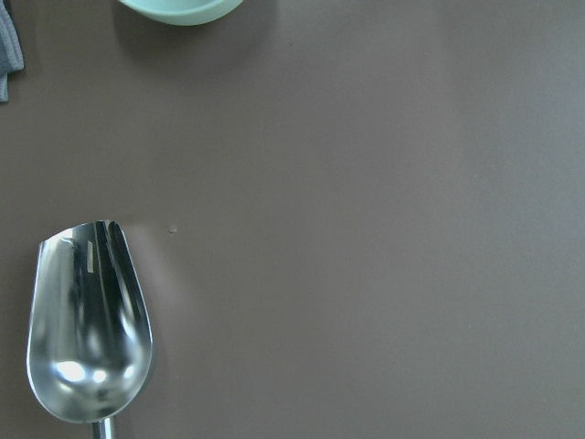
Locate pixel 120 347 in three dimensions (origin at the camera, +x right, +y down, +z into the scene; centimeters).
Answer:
(-13.2, 9.9, 32.1)

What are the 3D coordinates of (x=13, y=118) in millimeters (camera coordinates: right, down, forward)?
(-234, -83, 352)

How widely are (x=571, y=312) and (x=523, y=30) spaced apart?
0.218 metres

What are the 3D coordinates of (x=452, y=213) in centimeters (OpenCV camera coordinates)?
(12.2, -0.4, 32.6)

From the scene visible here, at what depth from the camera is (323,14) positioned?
13.14 inches

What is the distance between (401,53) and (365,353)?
0.236 metres

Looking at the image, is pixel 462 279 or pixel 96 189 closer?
pixel 462 279

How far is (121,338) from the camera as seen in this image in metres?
0.322

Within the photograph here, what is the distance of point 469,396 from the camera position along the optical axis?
325 millimetres

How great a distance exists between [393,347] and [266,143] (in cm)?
18.9

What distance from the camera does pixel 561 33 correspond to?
320 millimetres

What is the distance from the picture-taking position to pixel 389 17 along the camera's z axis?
33.0cm

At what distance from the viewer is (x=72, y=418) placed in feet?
1.010

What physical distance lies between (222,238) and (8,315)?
0.633ft

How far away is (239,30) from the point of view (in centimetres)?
33.9

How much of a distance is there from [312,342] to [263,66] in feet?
0.730

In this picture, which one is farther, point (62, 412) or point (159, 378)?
point (159, 378)

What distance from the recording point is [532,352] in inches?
12.65

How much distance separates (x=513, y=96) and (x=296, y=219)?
191 millimetres

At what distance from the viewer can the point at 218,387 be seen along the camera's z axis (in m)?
0.339
